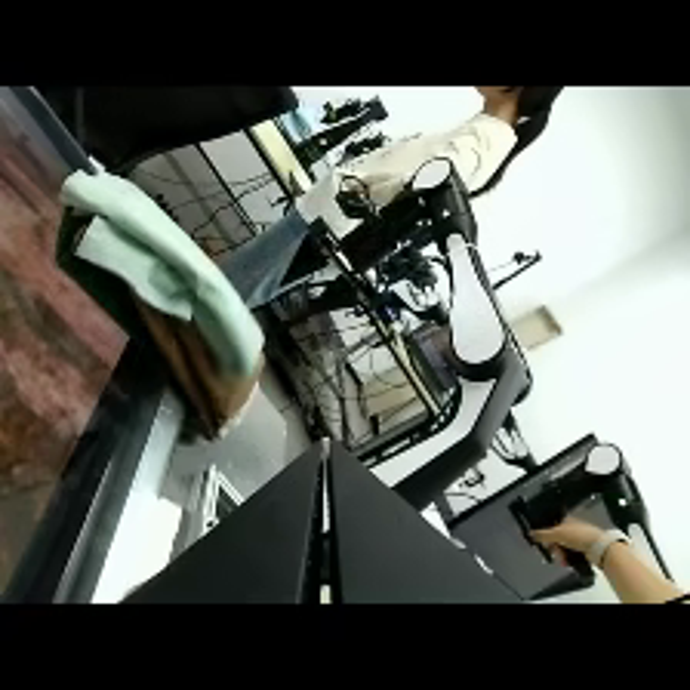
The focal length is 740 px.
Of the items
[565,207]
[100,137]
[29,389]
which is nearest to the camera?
[29,389]

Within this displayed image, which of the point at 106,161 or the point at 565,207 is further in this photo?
the point at 565,207

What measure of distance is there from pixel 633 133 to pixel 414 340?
9.051 feet

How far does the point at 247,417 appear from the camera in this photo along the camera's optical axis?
3.824 ft

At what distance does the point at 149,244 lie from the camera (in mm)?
881

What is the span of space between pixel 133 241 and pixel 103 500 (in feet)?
1.046

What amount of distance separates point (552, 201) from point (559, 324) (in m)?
0.975

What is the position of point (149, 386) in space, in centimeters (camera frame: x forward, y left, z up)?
(91.2, 21.2, -3.7)

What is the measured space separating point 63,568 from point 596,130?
5.028 metres

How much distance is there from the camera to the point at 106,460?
0.758 metres

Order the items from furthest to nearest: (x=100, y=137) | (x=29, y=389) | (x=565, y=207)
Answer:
1. (x=565, y=207)
2. (x=100, y=137)
3. (x=29, y=389)

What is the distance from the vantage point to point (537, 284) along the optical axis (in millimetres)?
5542

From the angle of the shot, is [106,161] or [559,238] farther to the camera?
[559,238]

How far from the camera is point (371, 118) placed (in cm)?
317.6

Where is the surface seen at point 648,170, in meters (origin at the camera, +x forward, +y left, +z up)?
(5.114, -2.263, 1.286)

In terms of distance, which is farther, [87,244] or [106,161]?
[106,161]

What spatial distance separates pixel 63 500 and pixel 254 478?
0.416 metres

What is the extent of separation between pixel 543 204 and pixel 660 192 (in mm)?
858

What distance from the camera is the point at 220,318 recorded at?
934 millimetres

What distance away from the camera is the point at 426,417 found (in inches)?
145.07

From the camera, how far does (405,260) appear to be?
339.7cm

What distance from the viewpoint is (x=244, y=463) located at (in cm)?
106.1

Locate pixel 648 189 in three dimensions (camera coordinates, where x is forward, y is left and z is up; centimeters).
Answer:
(520.2, -230.2, 117.8)
